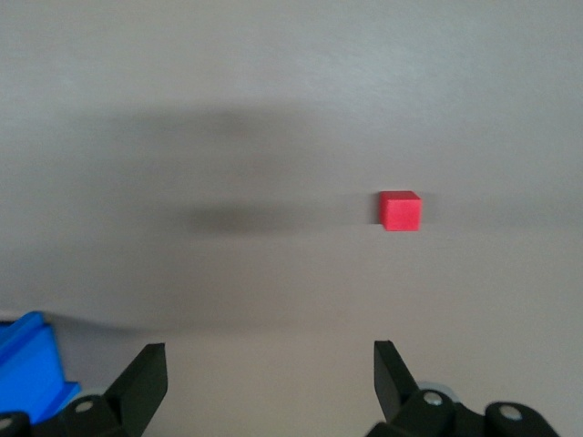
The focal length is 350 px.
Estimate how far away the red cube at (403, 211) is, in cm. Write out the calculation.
Actual size ≈ 4.5 cm
Endpoints: (379, 211), (421, 211)
Size in pixels = 421 - 379 = 42 px
Distance = focal length · actual size / size in pixels = 350 · 4.5 / 42 = 37.5 cm
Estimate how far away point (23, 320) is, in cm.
44.8
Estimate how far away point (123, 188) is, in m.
0.402
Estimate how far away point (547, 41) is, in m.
0.338
